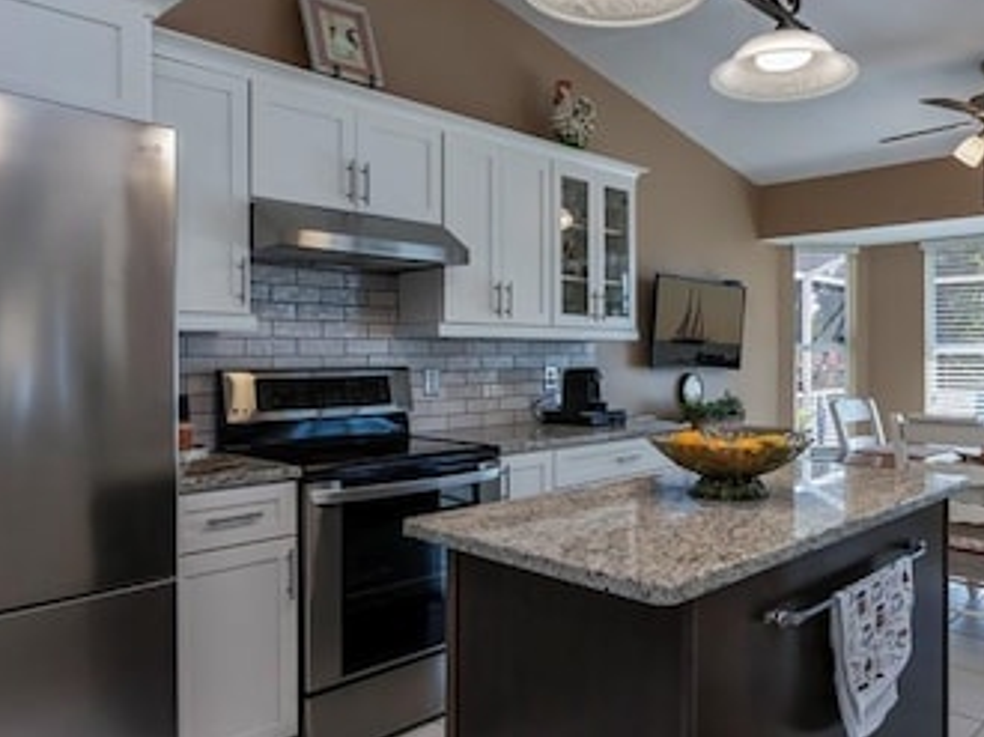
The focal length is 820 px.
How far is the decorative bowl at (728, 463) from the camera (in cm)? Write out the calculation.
Edge pixels: (650, 442), (807, 442)
True size ~ 37.4 cm
Apparent size = 807 - 650 = 157 px
Distance = focal length * true size / apparent size = 820 * 37.4 / 157 = 195.3 cm
